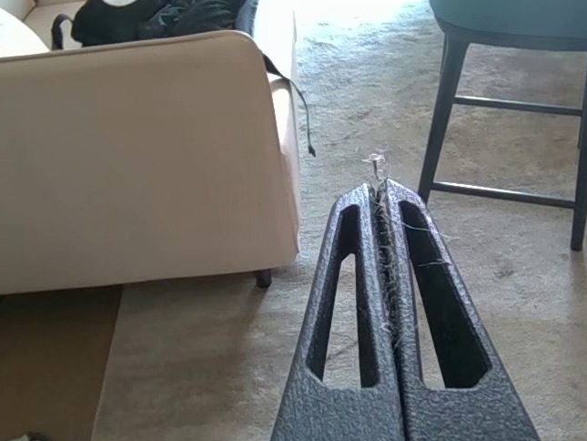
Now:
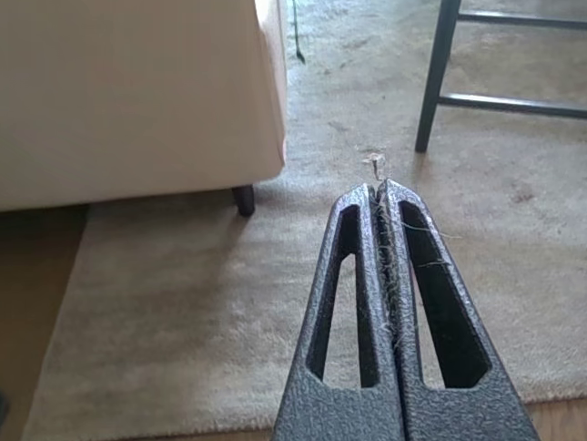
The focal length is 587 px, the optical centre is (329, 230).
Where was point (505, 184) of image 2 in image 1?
[490, 259]
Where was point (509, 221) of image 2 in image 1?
[492, 296]
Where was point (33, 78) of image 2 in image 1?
[91, 195]
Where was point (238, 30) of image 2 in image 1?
[264, 159]
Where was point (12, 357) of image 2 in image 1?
[66, 417]
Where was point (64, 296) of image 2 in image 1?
[107, 361]
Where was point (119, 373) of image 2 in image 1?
[159, 433]
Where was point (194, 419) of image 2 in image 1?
out of view
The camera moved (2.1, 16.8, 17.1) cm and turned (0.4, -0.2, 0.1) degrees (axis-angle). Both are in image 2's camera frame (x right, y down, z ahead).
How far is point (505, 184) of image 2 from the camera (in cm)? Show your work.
Match in image 1: (490, 259)
Lens distortion: small
Corrected for the turn = (490, 259) rotated by (-0.4, 0.2, -0.1) degrees = (492, 263)
Disparity in y = 263 - 184 = 79 px
Pixels from centre = 263 - 230 = 33 px
Depth = (focal length · move down - pixels from centre · move ahead) / disparity = (587 · 16.8 - 33 · 17.1) / 79 = (9861.6 - 564.3) / 79 = 9297.3 / 79 = 117.7 cm
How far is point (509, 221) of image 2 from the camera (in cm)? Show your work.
Match in image 1: (492, 296)
Lens distortion: small
Corrected for the turn = (492, 296) rotated by (-0.4, 0.2, -0.1) degrees = (494, 300)
Disparity in y = 300 - 221 = 79 px
Pixels from centre = 300 - 230 = 70 px
Depth = (focal length · move down - pixels from centre · move ahead) / disparity = (587 · 16.8 - 70 · 17.1) / 79 = (9861.6 - 1197) / 79 = 8664.6 / 79 = 109.7 cm
